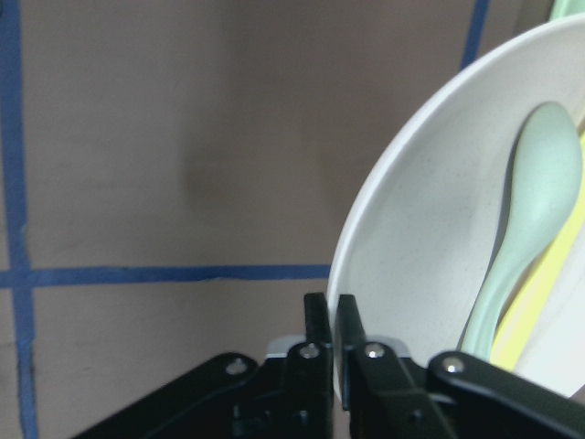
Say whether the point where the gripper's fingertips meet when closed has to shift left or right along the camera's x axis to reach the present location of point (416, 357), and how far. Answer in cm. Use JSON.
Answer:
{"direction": "right", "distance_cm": 4.1}

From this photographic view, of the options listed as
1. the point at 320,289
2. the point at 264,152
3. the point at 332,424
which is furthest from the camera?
the point at 320,289

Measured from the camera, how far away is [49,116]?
8.00 inches

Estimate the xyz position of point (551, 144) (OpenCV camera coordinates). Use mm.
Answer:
(104, -30, 176)

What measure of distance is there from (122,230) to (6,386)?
113 mm

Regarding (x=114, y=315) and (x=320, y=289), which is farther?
(x=320, y=289)

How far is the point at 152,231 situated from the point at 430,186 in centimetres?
14.9

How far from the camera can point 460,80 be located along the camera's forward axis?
148mm

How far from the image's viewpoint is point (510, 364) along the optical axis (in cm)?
21.2

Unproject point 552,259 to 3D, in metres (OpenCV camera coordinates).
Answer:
(0.121, 0.020, 0.204)

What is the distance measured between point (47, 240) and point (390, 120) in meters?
0.20

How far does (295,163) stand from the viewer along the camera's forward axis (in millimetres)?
243

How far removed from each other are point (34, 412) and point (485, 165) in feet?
0.91

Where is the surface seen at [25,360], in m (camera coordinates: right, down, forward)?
(-0.153, 0.079, 0.237)

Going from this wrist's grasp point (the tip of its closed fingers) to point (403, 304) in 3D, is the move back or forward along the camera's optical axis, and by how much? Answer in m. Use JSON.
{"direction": "forward", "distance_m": 0.023}

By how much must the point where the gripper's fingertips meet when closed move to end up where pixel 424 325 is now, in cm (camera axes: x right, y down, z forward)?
(4.4, 0.9, 3.0)

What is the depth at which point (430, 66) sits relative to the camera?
246 mm

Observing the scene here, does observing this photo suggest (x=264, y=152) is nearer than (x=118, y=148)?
No

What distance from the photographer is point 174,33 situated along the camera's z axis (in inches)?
8.10

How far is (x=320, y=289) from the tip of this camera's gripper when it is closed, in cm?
11.5

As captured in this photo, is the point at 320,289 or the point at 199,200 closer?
the point at 199,200

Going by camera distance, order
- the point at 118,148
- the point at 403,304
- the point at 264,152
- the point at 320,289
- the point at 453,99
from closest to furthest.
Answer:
the point at 453,99
the point at 403,304
the point at 118,148
the point at 264,152
the point at 320,289

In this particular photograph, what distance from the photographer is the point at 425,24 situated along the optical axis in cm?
23.8

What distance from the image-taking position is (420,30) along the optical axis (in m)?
0.24

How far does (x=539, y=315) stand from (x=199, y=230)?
0.19 metres

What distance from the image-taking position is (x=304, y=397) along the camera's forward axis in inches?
3.45

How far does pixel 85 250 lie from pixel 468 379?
0.20m
